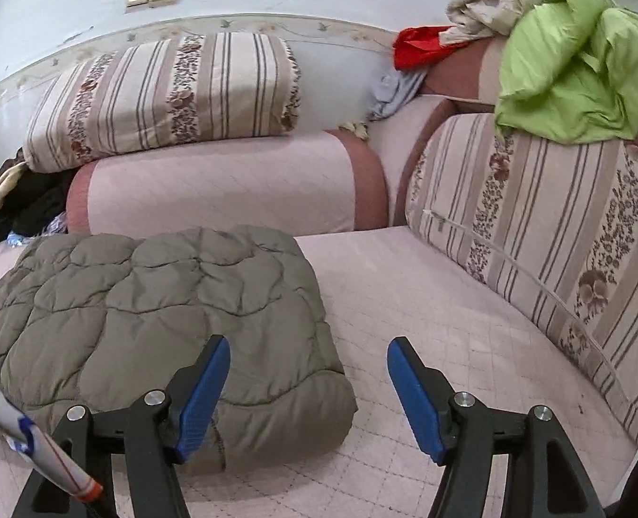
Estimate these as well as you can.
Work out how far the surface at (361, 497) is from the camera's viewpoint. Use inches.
~6.9 inches
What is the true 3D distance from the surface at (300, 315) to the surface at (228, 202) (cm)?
~42.0 centimeters
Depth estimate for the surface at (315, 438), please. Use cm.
~18.0 centimeters
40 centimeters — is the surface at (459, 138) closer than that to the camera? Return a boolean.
false
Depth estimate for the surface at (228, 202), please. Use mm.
~592 millimeters
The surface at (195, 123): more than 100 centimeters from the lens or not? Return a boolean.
false
